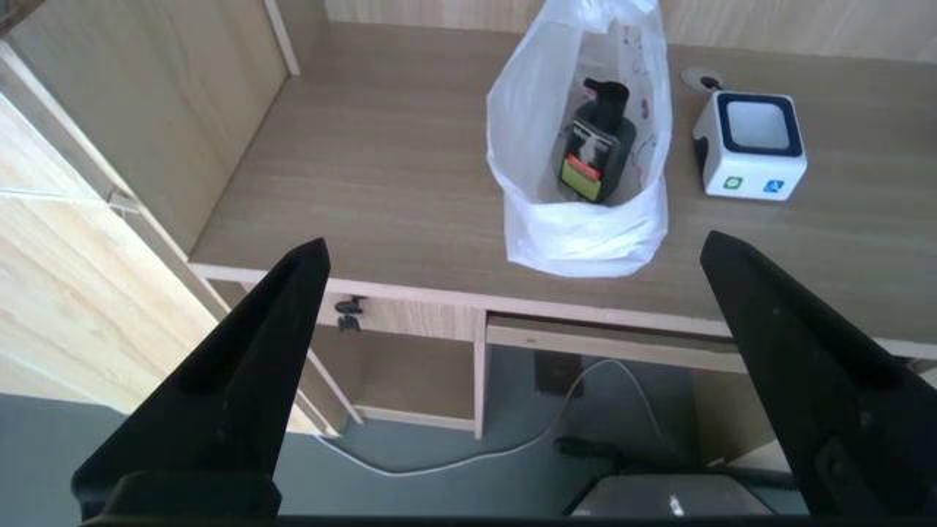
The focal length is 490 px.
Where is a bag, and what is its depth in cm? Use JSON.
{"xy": [593, 38], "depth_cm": 59.9}
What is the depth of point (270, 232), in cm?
51.9
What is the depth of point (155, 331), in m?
0.632
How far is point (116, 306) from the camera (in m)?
0.582
